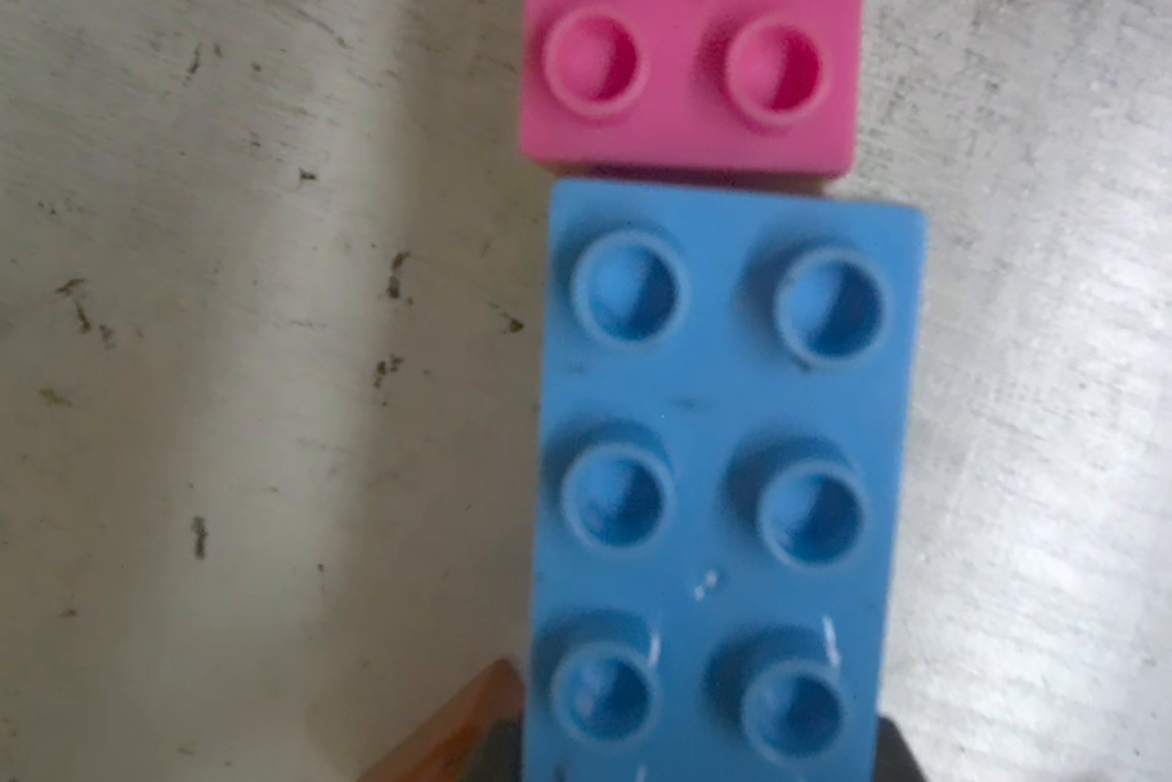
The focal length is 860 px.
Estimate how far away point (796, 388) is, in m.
0.077
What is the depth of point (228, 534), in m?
0.138
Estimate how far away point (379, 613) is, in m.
0.138
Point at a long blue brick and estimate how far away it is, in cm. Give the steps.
Location: (733, 305)
Edge pixels: (534, 550), (888, 581)
Span in pixels = √((888 - 534)² + (581 - 550)²) = 355 px
Physical span ≈ 3.3 cm
Distance = focal length × physical span / span in pixels = 860 × 3.3 / 355 = 8.0 cm
